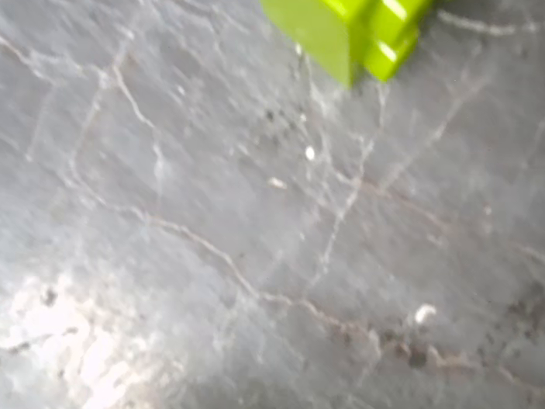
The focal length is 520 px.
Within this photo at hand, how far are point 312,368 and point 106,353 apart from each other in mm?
37

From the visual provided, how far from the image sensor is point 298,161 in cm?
9.3

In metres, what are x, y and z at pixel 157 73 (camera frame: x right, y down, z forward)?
(-0.019, -0.021, 0.098)

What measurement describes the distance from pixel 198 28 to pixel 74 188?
34 mm

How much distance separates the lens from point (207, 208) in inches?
3.76

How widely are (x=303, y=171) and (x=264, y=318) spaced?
0.083 feet

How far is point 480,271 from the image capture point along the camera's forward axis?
0.287 ft

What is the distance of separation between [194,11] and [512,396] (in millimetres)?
85

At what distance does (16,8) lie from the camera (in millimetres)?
102

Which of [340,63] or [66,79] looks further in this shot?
[66,79]

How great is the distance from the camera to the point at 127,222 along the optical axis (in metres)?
0.10

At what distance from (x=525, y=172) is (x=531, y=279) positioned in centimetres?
1.8

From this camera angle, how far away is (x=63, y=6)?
0.331ft

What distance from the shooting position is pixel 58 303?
99mm

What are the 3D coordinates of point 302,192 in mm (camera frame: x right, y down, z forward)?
(6, -2, 93)

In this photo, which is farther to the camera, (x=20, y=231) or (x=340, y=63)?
(x=20, y=231)

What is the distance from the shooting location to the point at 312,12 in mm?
70

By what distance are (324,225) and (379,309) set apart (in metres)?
0.02

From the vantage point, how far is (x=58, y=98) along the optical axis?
0.10m

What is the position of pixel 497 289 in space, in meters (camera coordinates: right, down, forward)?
(0.040, 0.014, 0.087)
